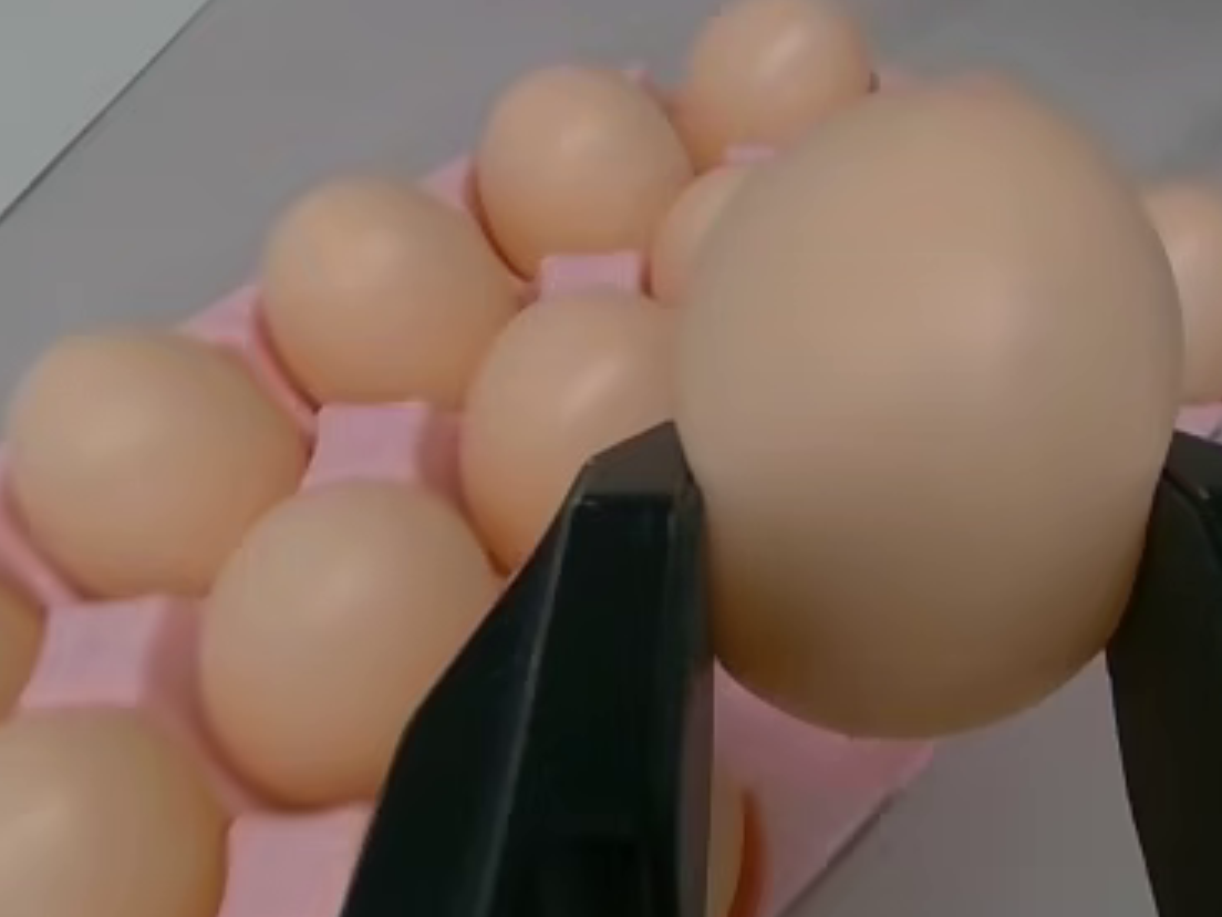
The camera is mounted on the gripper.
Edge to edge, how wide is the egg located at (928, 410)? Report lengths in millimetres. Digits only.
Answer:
35
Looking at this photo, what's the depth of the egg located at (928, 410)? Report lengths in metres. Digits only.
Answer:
0.083
